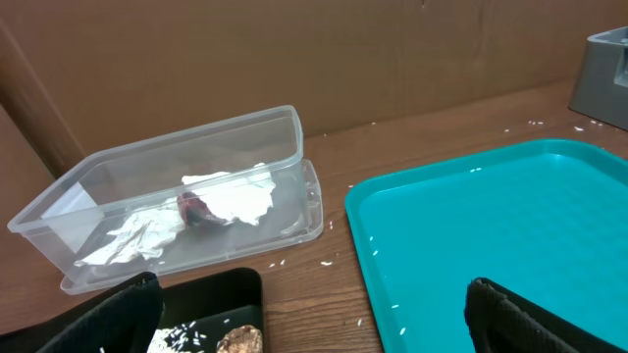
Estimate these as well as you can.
Laterally, the teal tray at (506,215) lies away from the gripper tips by 20 cm right.
Along the gripper's pointing direction, the teal tray lies ahead of the fingertips by 21 cm.
